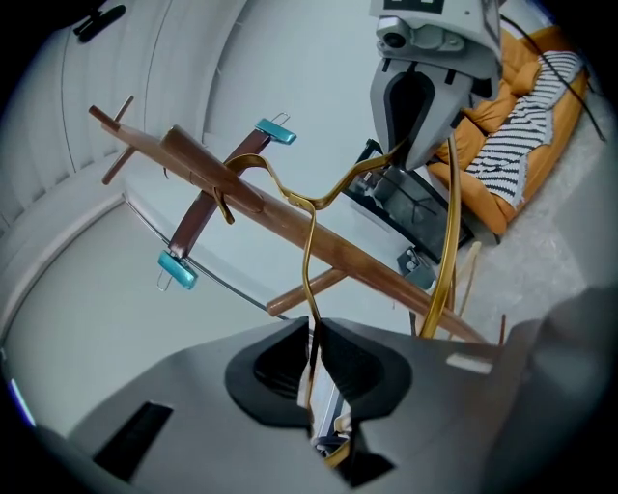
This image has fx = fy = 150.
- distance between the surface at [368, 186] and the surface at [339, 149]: 19.2 in
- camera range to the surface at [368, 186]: 34.2 in
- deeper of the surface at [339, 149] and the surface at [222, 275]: The surface at [339, 149]
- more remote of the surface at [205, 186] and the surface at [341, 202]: The surface at [341, 202]
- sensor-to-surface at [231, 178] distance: 4.3 in
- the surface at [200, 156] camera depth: 3.3 in
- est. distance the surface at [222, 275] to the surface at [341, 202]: 44.8 in
